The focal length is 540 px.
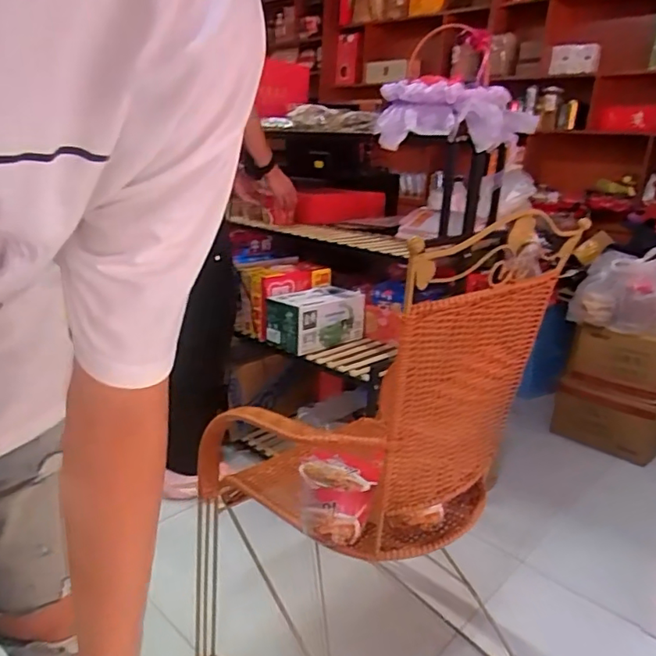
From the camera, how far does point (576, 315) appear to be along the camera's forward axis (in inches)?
81.65

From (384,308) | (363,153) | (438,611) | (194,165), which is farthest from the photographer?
(363,153)

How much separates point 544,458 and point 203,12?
2.015m

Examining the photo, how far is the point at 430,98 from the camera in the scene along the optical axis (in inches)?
54.09

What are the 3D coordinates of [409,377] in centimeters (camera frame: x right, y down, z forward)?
(10.7, 6.5, 71.3)

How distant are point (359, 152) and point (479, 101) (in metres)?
0.976

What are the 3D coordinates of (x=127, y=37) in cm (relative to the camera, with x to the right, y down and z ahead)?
(-8.9, -13.0, 24.3)

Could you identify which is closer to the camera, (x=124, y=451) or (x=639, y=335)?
(x=124, y=451)

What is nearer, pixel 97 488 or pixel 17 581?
pixel 97 488

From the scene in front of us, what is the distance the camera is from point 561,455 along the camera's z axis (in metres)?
1.980

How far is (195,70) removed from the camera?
26.4 cm

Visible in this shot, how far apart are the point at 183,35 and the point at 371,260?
6.116 ft

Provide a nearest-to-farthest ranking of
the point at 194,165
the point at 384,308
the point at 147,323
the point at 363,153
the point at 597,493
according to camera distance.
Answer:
the point at 194,165 < the point at 147,323 < the point at 384,308 < the point at 597,493 < the point at 363,153

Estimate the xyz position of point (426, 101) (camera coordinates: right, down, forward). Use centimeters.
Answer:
(25.1, -57.4, 138.2)

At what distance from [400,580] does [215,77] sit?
50.53 inches

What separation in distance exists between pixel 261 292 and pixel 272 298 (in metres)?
0.047

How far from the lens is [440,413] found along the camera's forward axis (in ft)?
2.580

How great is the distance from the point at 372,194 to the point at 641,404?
125.2cm

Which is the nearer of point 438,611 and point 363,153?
point 438,611

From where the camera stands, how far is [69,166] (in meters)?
0.269

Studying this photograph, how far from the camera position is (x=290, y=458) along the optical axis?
1.092 meters

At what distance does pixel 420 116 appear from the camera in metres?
1.372

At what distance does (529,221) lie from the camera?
756mm
